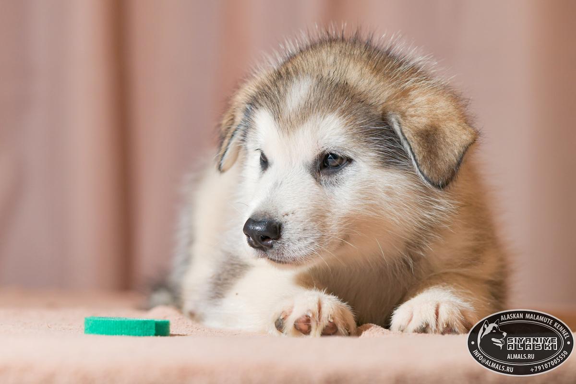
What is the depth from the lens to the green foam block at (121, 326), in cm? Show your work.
Opposite edges: (83, 325), (170, 328)
Real span across the view ~ 5.0 cm
Apparent span = sqrt((170 - 83)**2 + (328 - 325)**2) = 87 px
Focal length ~ 1620 px
Distance = focal length * real span / apparent span = 1620 * 5.0 / 87 = 93.1 cm
